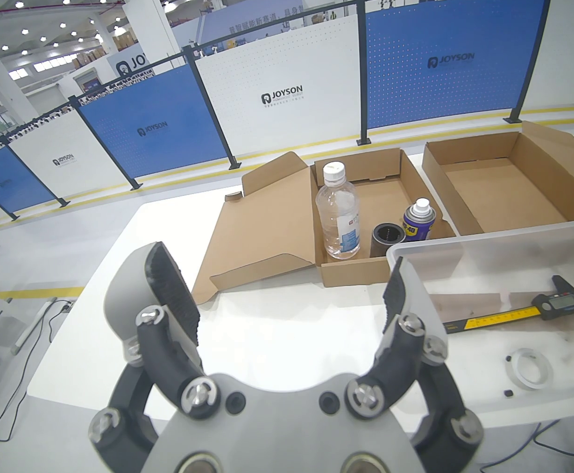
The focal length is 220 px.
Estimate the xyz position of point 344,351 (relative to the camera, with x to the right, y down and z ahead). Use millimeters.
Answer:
(84, 169, 321)

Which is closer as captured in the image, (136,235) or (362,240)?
(362,240)

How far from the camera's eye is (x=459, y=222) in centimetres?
40.7

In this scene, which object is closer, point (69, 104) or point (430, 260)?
point (430, 260)

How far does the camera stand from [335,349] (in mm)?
325

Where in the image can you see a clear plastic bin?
(455,244)

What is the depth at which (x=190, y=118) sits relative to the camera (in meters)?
2.387

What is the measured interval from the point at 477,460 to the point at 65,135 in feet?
13.492

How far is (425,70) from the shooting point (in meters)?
1.949

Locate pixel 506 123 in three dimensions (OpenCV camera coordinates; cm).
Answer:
(209.0, -108.5, 202.3)

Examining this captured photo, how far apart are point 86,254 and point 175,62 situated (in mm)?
2132

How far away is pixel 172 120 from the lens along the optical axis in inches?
94.99

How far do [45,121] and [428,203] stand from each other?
4025mm

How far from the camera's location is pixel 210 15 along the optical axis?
6.503 ft

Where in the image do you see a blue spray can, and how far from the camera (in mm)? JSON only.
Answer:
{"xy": [419, 220], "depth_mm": 336}

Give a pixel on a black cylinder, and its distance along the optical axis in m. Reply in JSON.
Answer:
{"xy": [384, 239], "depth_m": 0.376}

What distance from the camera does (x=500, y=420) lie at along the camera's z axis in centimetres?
22.5

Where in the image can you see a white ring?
(530, 368)

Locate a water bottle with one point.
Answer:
(337, 218)

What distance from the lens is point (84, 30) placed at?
218.1 cm

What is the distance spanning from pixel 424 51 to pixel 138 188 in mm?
3547

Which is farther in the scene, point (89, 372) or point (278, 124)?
point (278, 124)
